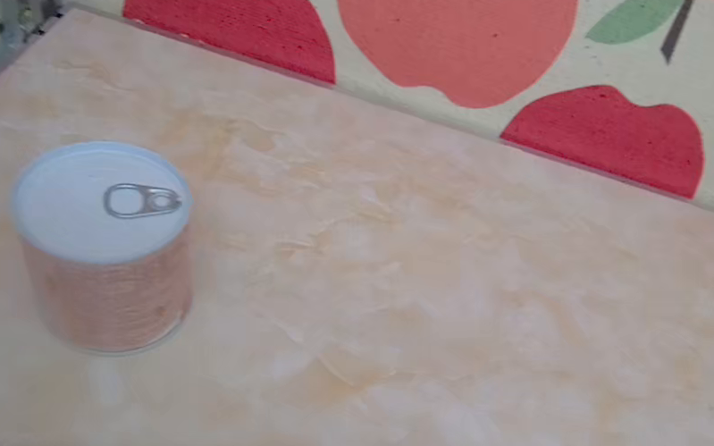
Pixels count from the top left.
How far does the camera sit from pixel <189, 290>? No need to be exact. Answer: 32 cm
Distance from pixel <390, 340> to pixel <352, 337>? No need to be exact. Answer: 2 cm
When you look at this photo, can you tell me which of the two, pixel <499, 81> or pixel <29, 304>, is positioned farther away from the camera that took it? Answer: pixel <499, 81>
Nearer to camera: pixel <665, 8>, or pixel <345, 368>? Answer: pixel <345, 368>
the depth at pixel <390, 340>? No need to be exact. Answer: 33 cm
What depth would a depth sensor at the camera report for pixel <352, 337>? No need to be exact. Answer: 33 cm
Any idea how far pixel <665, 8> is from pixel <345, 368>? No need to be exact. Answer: 36 cm
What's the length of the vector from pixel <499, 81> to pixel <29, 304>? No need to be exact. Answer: 39 cm
